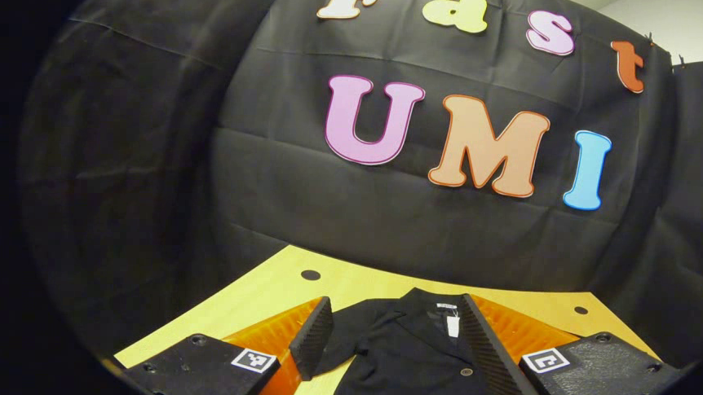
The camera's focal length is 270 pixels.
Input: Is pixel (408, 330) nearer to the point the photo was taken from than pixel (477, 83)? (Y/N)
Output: Y.
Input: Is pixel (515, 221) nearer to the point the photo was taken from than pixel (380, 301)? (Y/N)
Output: N.
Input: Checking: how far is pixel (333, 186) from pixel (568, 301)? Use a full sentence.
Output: The Euclidean distance from pixel (333, 186) to pixel (568, 301) measures 35.1 inches.
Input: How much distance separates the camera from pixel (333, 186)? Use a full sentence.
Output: Pixel (333, 186) is at a depth of 31.2 inches.
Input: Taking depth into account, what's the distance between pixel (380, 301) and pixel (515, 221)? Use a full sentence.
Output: A straight line from pixel (380, 301) to pixel (515, 221) would be 19.2 inches long.
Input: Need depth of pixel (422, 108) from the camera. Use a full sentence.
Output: The camera sees pixel (422, 108) at a depth of 27.1 inches.
